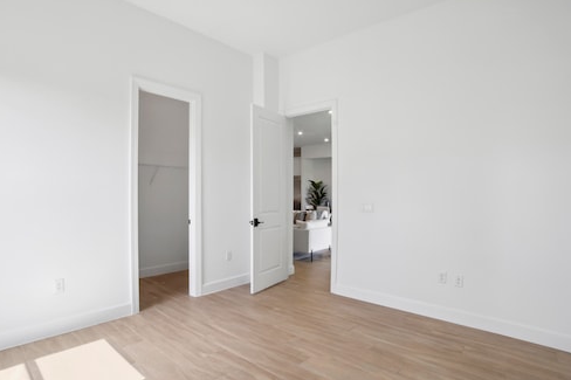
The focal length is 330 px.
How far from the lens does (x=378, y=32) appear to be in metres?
3.86

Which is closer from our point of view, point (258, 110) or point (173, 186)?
point (258, 110)

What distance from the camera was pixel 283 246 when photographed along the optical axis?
15.2ft

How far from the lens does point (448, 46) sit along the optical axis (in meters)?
3.38

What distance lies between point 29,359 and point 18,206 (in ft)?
3.94

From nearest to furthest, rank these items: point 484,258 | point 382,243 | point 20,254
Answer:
1. point 20,254
2. point 484,258
3. point 382,243

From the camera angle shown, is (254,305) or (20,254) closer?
(20,254)

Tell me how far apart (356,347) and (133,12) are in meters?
3.88

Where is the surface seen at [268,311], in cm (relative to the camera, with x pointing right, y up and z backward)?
(-19, -130, -343)

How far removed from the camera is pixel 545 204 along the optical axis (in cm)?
285

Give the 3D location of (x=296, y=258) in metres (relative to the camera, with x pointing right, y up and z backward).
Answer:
(0.19, -1.32, -6.19)

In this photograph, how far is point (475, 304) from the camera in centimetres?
315

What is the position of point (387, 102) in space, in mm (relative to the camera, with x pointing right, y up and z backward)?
(1138, 980, -3772)

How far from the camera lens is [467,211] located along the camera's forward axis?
3.22 meters

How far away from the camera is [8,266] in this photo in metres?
2.49

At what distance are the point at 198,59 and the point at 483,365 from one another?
13.6 ft

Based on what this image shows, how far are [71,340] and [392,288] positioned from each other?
3.18 meters

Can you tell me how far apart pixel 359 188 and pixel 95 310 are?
3.10 meters

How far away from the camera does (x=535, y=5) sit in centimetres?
295

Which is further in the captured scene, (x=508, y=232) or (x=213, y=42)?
(x=213, y=42)

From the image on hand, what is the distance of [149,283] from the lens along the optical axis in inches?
173

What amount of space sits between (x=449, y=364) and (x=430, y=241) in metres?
1.28

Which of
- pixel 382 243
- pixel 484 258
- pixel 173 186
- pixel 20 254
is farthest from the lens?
pixel 173 186
